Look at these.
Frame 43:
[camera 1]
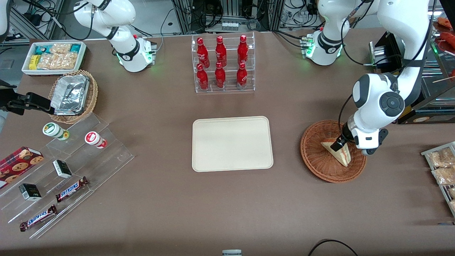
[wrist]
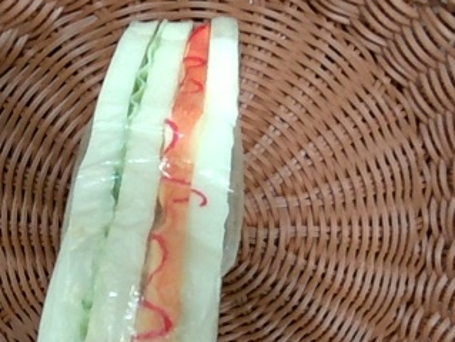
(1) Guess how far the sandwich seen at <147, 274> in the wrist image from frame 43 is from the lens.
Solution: Somewhere near 156 millimeters.
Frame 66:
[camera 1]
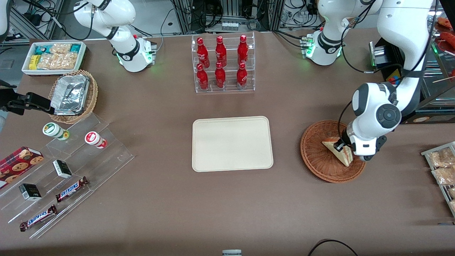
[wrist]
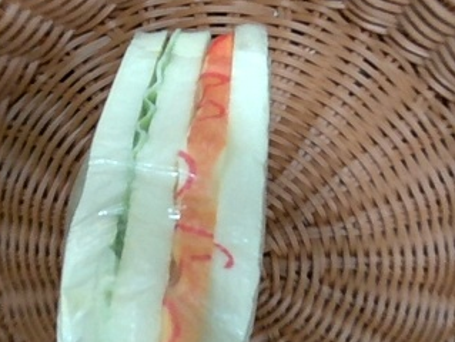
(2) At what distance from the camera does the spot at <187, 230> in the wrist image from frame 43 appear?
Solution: 167 millimeters from the camera.
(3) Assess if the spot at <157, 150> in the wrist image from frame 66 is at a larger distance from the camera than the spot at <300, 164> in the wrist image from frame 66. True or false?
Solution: false
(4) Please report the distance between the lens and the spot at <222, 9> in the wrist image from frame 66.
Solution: About 222 millimeters from the camera.
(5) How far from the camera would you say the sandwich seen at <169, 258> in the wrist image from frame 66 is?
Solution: Maybe 143 millimeters.
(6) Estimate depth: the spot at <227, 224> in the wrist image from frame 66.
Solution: Maybe 150 millimeters.
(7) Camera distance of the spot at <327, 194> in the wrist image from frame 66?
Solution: About 234 millimeters from the camera.
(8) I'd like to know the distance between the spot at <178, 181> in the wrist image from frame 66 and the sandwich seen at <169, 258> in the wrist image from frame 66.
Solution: That's roughly 23 millimeters.
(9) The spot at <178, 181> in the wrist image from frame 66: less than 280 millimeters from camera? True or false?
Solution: true
